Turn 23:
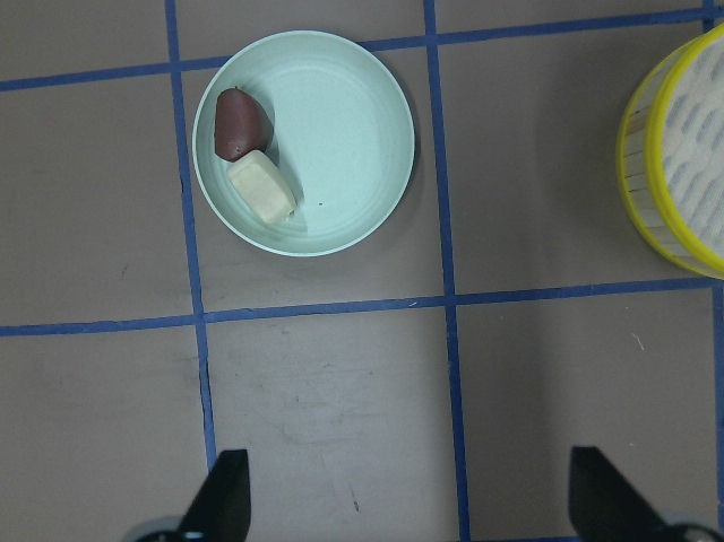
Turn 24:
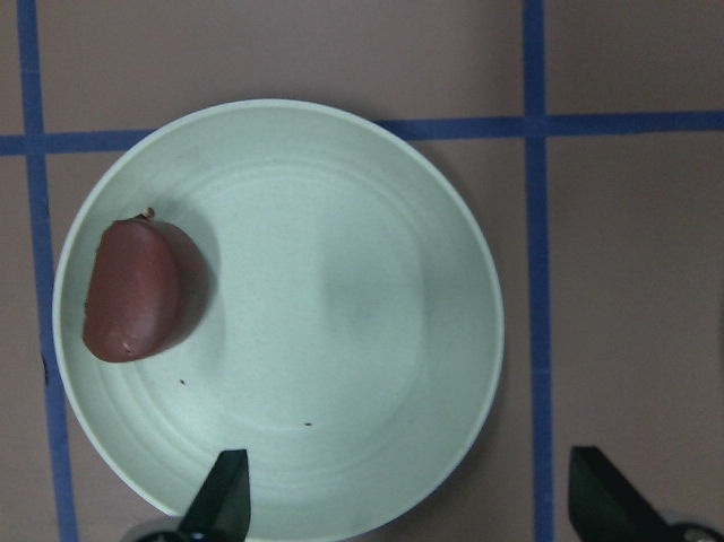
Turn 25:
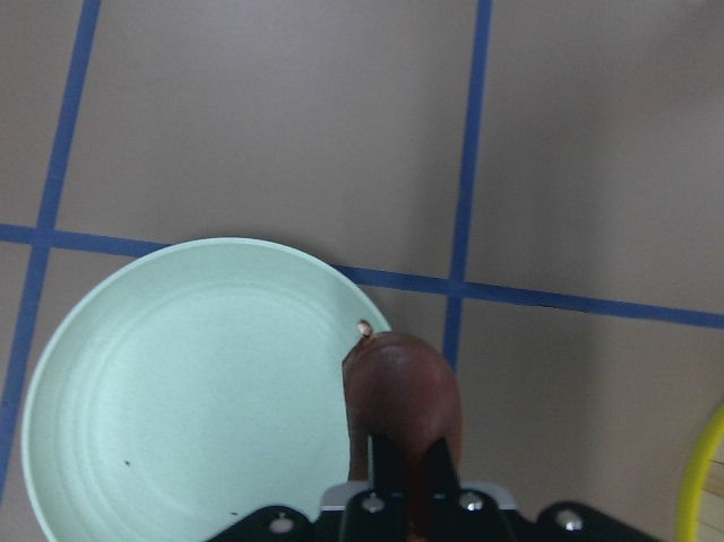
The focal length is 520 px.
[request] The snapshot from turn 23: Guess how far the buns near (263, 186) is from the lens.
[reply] The buns near (263, 186) sits about 45.2 cm away.
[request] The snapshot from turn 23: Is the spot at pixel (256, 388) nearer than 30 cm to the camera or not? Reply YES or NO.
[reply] NO
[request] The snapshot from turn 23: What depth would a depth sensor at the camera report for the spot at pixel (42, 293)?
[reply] Approximately 51.6 cm.
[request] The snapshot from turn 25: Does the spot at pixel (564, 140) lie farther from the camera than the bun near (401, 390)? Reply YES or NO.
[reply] YES
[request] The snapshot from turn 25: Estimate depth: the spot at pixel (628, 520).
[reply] Approximately 32.3 cm.
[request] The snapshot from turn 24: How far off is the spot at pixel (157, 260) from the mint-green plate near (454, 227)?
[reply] Roughly 12.6 cm.
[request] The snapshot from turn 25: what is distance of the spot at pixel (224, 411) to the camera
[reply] Estimated at 29.5 cm.
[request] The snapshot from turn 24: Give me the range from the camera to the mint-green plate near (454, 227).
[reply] I'd say 23.2 cm.
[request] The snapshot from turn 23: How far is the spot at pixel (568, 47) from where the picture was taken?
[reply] 47.0 cm or so.
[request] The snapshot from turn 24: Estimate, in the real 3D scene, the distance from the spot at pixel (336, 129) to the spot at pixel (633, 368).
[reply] Best guess: 18.1 cm.
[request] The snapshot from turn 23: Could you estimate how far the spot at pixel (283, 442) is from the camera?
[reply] Looks like 51.0 cm.
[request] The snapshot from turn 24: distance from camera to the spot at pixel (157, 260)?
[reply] I'd estimate 21.2 cm.
